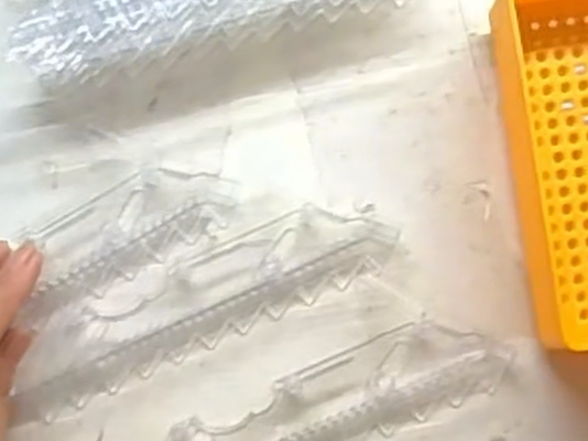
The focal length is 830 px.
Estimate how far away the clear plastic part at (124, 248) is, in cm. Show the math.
Edges: (30, 301), (235, 187)
Physical span ≈ 9.9 cm
Apparent span = √((235 − 30)² + (301 − 187)²) = 235 px
Distance = focal length × physical span / apparent span = 830 × 9.9 / 235 = 35.0 cm
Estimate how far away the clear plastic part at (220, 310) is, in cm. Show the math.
Edges: (13, 403), (394, 229)
Physical span ≈ 17.4 cm
Apparent span = √((394 − 13)² + (403 − 229)²) = 419 px
Distance = focal length × physical span / apparent span = 830 × 17.4 / 419 = 34.5 cm
